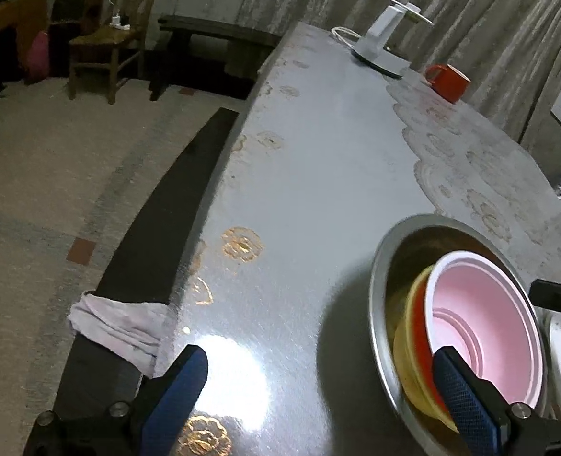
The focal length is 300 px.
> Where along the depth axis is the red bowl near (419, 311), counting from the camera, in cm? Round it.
About 13cm.
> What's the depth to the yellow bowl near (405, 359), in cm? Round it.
About 12cm.
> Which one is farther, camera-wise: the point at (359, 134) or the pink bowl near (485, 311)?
The point at (359, 134).
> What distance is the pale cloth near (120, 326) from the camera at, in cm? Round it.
About 40cm.
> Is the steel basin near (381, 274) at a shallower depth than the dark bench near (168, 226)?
Yes.
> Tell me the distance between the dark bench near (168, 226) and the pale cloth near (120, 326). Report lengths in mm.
About 223mm.
